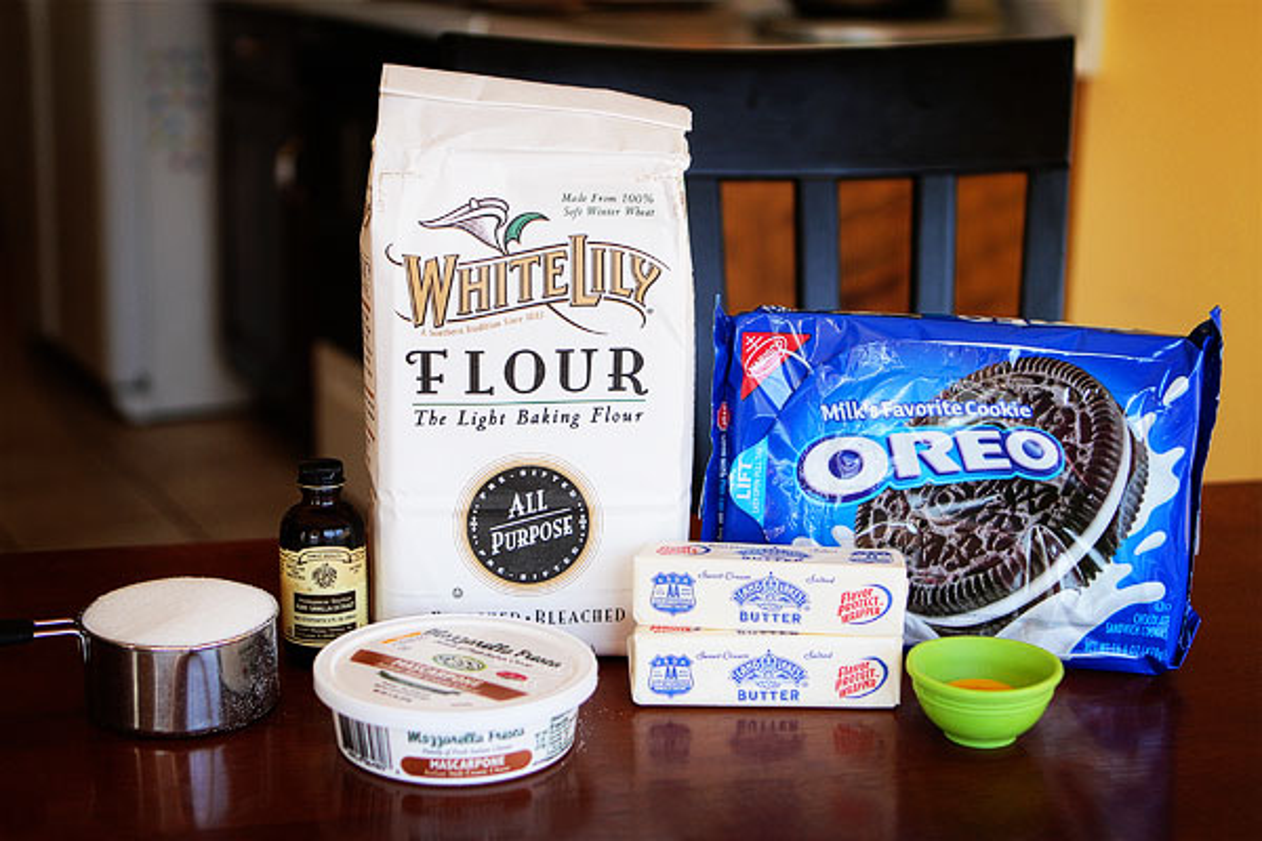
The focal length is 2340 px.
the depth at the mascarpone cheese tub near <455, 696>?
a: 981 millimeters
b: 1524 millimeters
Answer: a
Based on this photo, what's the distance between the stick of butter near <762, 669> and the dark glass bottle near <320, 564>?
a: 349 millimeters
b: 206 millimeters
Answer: b
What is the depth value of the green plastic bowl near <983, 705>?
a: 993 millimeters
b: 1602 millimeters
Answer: a
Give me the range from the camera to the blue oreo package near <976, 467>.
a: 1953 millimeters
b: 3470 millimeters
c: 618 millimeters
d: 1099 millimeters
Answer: d
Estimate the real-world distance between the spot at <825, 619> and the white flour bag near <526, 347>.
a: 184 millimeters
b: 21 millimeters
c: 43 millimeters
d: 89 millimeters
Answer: a
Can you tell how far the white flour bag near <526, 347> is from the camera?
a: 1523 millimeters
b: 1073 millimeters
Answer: b
